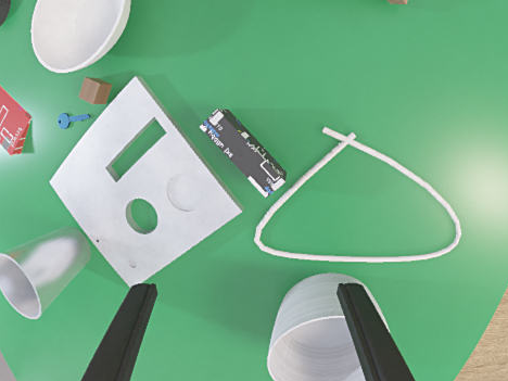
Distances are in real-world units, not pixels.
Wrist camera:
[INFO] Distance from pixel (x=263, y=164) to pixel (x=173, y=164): 9.1cm
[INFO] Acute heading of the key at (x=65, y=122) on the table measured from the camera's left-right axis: 11°
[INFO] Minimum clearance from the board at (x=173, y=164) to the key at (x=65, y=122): 1.2cm
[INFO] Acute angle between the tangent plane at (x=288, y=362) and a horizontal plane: 86°
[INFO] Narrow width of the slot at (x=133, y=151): 2.0cm
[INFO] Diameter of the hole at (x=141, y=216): 3.9cm
